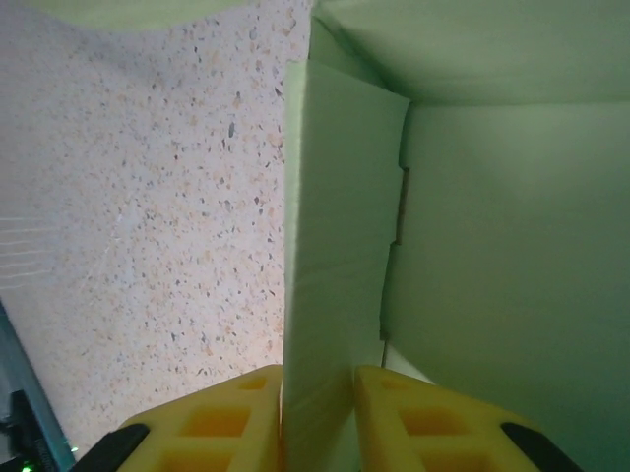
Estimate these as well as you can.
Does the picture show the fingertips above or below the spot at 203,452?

The fingertips appear above the spot at 203,452 in the picture.

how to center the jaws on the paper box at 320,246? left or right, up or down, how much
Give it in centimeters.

0.1 centimetres to the left and 3.9 centimetres up.

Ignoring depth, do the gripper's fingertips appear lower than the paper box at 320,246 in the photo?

Yes.

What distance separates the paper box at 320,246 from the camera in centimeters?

Estimated at 7.3 centimetres.

